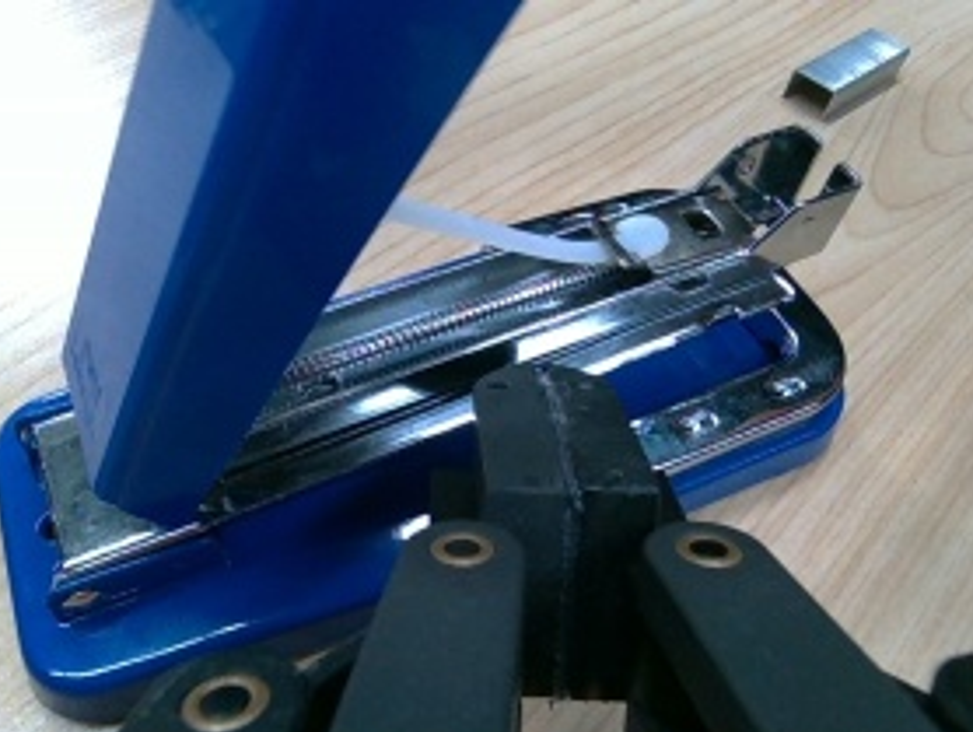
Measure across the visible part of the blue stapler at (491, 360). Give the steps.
True size ≈ 11.4 cm
Endpoints: (64, 360), (841, 360)
Size in the image = 841 − 64 = 777 px
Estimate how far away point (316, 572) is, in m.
0.103
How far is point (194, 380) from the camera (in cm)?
7.6
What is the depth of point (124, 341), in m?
0.077
